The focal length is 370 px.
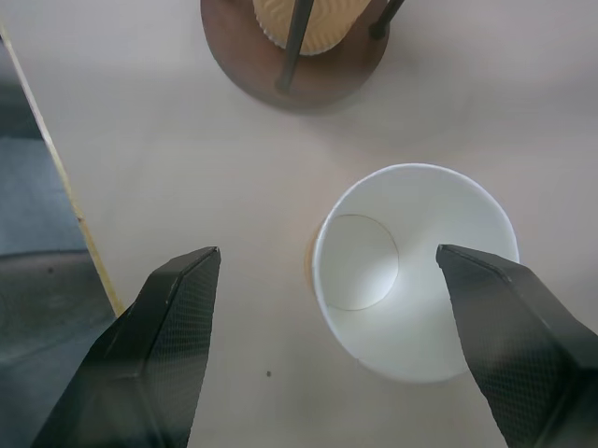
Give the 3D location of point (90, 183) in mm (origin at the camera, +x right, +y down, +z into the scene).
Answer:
(-106, -21, 189)

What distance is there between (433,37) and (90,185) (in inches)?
8.52

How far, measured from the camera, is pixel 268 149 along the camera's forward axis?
0.205 m

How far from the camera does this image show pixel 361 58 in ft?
0.689

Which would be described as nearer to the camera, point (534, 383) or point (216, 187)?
point (534, 383)

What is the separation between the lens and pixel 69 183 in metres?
0.189

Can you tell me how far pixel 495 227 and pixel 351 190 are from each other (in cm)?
5.2

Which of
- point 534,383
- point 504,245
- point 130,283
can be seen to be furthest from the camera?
point 130,283

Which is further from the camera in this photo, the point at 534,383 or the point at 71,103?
the point at 71,103

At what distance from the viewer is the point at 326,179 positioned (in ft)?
0.683

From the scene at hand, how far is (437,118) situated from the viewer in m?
0.223

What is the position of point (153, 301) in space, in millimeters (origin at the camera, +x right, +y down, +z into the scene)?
(-26, 14, 68)

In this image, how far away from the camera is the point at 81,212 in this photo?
0.619 feet

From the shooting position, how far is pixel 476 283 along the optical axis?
83mm

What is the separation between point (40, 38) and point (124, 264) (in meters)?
0.127

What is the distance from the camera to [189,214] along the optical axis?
196 mm

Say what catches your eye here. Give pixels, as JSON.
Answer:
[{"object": "loose paper cup", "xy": [412, 271]}]

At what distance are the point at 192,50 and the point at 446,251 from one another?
0.574ft
